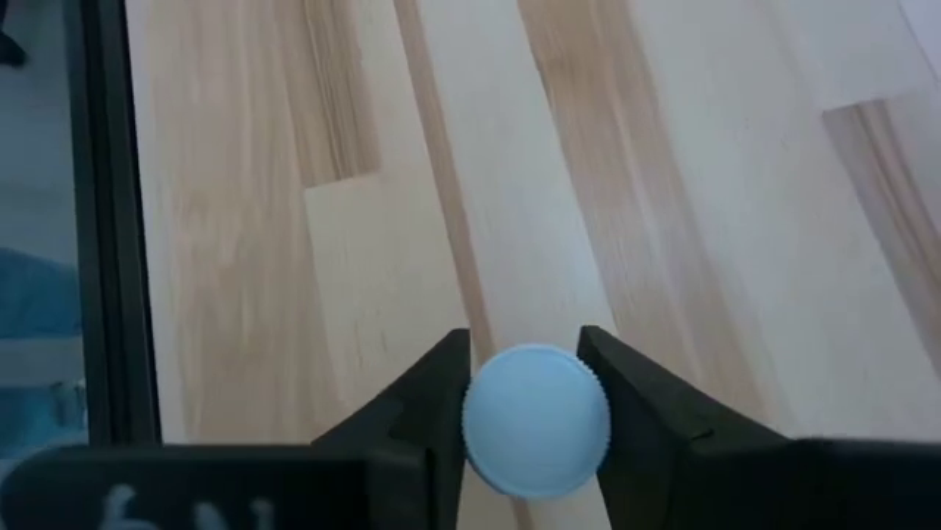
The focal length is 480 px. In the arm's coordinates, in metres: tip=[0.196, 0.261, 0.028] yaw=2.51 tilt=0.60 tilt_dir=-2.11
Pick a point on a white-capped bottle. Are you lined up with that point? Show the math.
White-capped bottle: pixel (535, 420)
Spot straight below the gripper: (523, 348)
Error right in the picture ≈ 0.001 m
Error up in the picture ≈ -0.014 m
Picture right, in the arm's axes = (cos(yaw), sin(yaw)) = (cos(2.51), sin(2.51)) = (-0.807, 0.590)
Picture up, in the arm's axes = (-sin(yaw), cos(yaw)) = (-0.590, -0.807)
Move = error right × picture right + error up × picture up = 0.001 × (-0.807, 0.590) + (-0.014) × (-0.590, -0.807) = (0.007, 0.012) m
New position = tip + move = (0.196, 0.261) + (0.007, 0.012) = (0.203, 0.273) m
Length of the move = √(0.007² + 0.012²) = 0.014 m
Lined up (within 0.02 m)? 0.014 < 0.02, so yes
